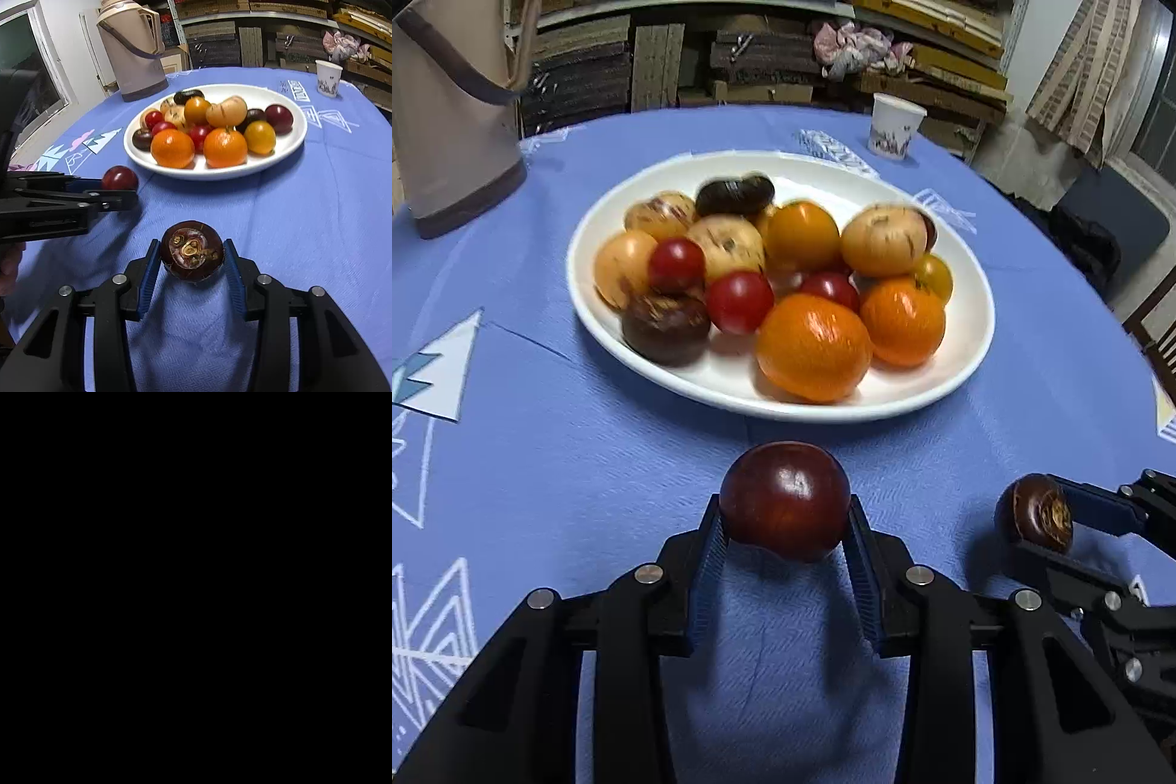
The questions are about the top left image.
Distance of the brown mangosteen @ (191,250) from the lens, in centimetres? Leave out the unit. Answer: 10.6
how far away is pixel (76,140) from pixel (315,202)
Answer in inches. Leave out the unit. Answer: 20.1
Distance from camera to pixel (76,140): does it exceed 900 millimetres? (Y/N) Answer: N
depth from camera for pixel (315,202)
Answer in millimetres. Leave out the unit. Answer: 155
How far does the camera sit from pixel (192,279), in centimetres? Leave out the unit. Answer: 10.5
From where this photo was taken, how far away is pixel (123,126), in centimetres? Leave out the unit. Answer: 36.2
